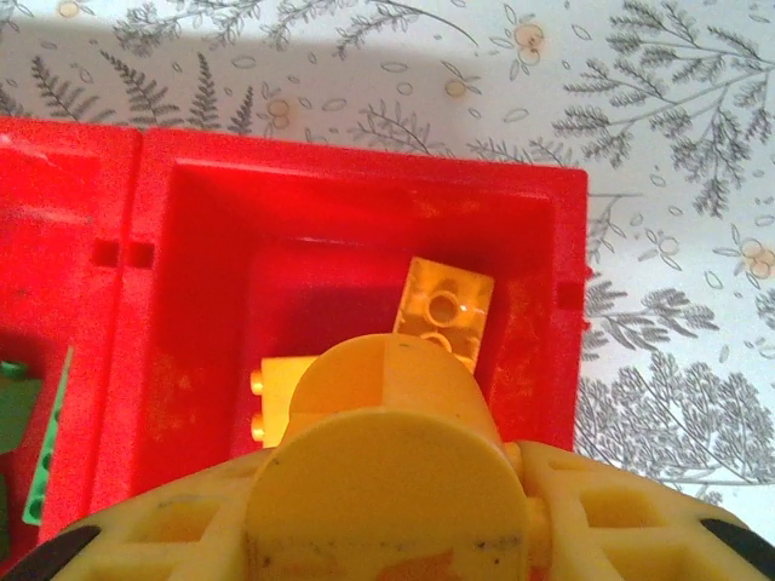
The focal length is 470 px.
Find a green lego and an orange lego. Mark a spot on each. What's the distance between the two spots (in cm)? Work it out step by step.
Green lego: at (33, 507), depth ≈ 16.6 cm
Orange lego: at (445, 299), depth ≈ 17.5 cm
Offset across the image ≈ 16.4 cm
Depth offset = 17.5 - 16.6 = 0.9 cm
Straight-line distance = √(offset across the image² + depth offset²) = √(16.4² + 0.9²) = 16.4 cm
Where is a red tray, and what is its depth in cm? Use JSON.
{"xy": [262, 248], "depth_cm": 19.6}
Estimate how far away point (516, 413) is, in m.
0.139
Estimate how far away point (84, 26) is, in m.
0.211
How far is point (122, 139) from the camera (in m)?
0.124
